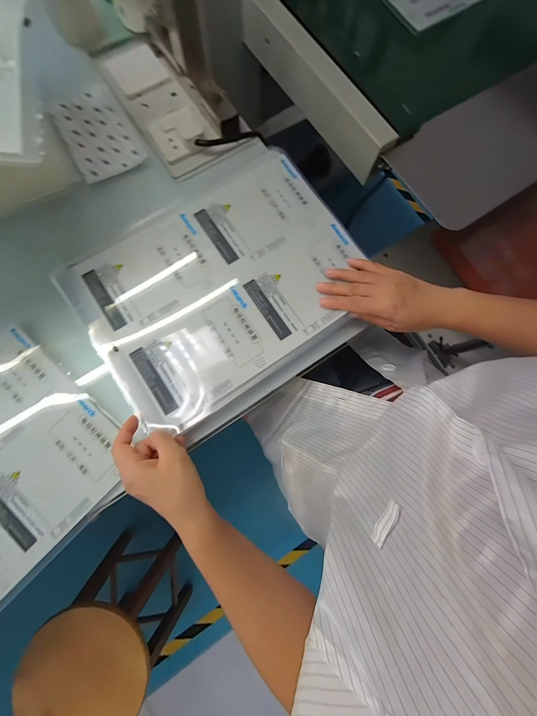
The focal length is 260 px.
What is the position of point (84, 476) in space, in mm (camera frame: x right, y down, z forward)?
(-243, 156, 349)

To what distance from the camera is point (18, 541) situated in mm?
335

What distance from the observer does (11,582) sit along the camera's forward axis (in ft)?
1.076

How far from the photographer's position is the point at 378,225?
4.648 feet

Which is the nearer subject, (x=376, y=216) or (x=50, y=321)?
(x=50, y=321)

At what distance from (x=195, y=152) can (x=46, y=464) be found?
1.736ft

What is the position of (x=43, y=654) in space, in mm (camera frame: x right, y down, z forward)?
(-544, 718, 639)

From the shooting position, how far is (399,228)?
1400 mm

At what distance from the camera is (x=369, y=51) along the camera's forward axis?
2.270ft

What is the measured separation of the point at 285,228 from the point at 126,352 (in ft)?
0.951

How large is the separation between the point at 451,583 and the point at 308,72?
707 millimetres

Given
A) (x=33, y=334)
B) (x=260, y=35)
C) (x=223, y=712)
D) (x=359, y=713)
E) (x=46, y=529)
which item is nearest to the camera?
(x=359, y=713)

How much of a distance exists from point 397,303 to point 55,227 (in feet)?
1.721

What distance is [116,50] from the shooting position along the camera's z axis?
1.602ft

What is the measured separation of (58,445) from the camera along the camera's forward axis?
353 millimetres

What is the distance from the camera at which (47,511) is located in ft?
1.127

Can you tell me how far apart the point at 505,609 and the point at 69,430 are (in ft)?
1.481

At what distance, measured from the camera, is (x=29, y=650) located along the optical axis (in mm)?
635

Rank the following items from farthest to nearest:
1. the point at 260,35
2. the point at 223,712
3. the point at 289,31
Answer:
the point at 223,712 → the point at 260,35 → the point at 289,31

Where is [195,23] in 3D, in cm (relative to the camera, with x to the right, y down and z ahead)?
(-11.1, -50.6, 39.9)

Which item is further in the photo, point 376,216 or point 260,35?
point 376,216

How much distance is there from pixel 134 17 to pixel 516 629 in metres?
0.885

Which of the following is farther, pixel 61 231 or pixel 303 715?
pixel 61 231
